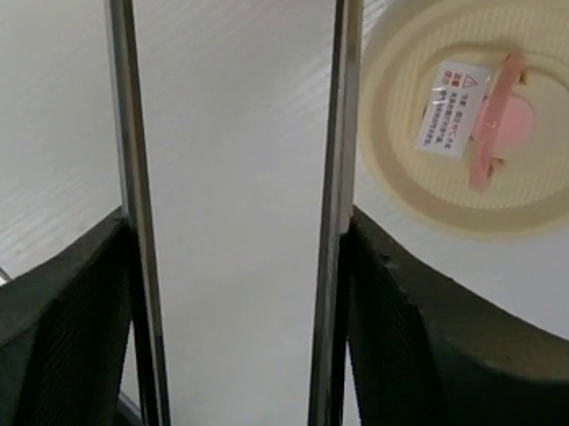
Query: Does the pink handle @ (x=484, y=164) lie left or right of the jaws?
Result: right
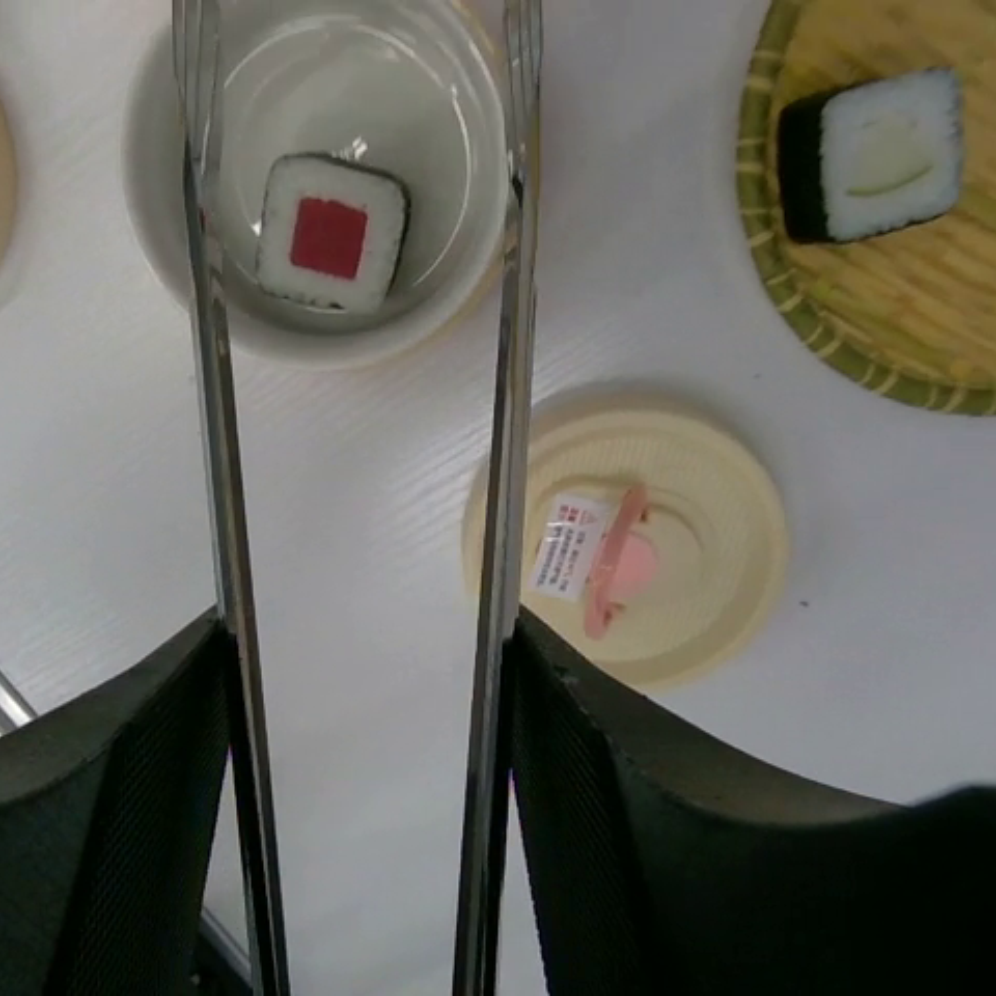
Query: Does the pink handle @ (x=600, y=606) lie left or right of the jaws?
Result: right
